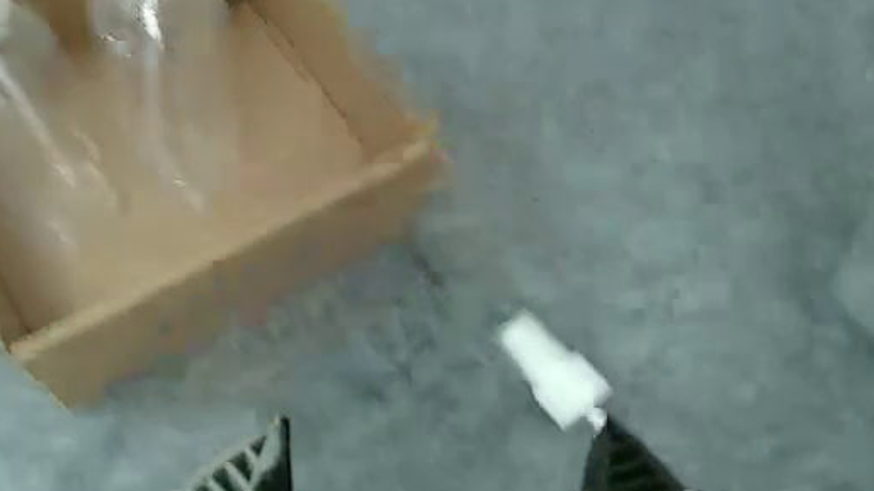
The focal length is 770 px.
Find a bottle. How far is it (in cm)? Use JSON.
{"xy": [158, 12], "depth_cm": 33.5}
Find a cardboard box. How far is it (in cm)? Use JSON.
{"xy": [94, 340], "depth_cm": 25.4}
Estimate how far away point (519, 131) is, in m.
0.363
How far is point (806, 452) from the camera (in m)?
0.291
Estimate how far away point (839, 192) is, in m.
0.353
